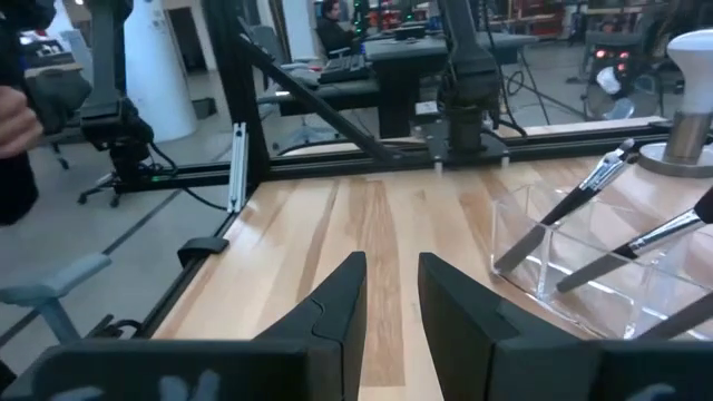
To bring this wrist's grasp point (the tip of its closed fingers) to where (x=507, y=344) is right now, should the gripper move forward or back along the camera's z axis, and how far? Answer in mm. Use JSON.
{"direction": "back", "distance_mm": 52}

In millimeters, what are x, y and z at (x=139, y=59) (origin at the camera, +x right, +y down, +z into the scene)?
(-2111, -1383, 3478)

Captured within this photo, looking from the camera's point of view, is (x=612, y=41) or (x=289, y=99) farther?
(x=612, y=41)

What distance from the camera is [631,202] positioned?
448mm

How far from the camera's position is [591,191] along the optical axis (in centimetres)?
29.6

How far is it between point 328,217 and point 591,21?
4.621 m

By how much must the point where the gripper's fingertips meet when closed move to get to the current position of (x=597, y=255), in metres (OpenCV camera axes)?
(0.167, 0.021, 0.156)

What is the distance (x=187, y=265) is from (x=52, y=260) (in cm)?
233.0

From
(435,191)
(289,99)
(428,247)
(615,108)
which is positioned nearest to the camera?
(428,247)

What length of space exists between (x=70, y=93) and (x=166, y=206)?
1318 millimetres

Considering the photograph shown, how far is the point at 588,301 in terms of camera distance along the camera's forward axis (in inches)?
11.84

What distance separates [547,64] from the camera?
427.0 centimetres

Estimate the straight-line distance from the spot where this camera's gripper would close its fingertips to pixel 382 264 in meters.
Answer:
0.286

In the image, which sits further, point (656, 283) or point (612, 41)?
point (612, 41)

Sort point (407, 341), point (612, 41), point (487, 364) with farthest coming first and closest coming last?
point (612, 41) > point (407, 341) > point (487, 364)

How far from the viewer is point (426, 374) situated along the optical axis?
0.267 m

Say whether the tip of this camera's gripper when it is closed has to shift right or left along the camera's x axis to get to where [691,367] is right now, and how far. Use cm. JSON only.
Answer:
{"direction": "right", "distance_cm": 2.3}

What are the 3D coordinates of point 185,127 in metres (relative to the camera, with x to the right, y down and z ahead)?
(-1.863, -0.809, 3.901)

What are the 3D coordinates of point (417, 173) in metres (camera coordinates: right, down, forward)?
(0.097, -0.048, 0.593)

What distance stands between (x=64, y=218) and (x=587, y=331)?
326.5cm

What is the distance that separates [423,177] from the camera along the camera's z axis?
57.7 cm

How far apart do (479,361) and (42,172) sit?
15.617 ft

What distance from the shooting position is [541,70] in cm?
430.8

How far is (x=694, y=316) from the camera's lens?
0.237 m

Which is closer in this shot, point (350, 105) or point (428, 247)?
point (428, 247)

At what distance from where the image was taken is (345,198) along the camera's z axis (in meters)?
0.540

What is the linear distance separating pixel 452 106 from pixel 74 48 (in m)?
4.550
